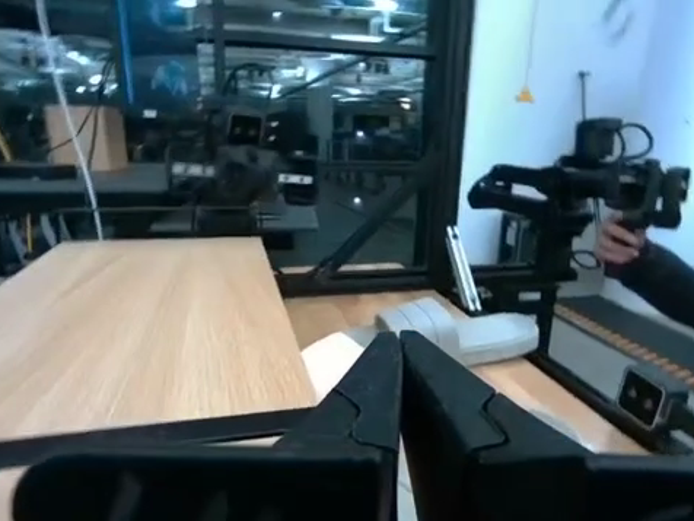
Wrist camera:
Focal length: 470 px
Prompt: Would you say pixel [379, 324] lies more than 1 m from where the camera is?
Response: no

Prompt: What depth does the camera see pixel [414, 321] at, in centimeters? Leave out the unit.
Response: 53.9

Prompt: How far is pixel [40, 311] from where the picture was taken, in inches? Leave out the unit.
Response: 11.6

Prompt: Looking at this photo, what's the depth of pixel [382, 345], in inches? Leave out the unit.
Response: 3.6

